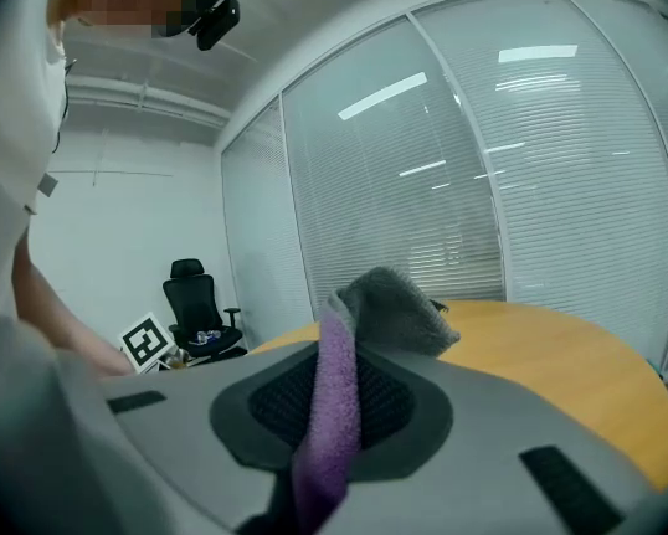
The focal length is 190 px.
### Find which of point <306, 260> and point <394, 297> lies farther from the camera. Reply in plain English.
Depth comparison of point <306, 260> and point <394, 297>: the farther is point <306, 260>.

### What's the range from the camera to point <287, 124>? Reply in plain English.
Point <287, 124> appears at a camera distance of 108.2 centimetres.

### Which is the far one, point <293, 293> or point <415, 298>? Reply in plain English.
Seen from the camera, of point <293, 293> and point <415, 298> the further one is point <293, 293>.

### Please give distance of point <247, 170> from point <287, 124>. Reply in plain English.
Going straight from point <247, 170> to point <287, 124> covers 54.9 centimetres.

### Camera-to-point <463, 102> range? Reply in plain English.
From where the picture was taken, point <463, 102> is about 51.0 centimetres away.

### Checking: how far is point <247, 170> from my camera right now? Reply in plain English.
The image puts point <247, 170> at a depth of 139.5 centimetres.

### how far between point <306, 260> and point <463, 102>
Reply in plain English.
The vector from point <306, 260> to point <463, 102> has a length of 119.0 centimetres.

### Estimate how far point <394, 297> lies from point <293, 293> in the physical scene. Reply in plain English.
Going straight from point <293, 293> to point <394, 297> covers 124.0 centimetres.

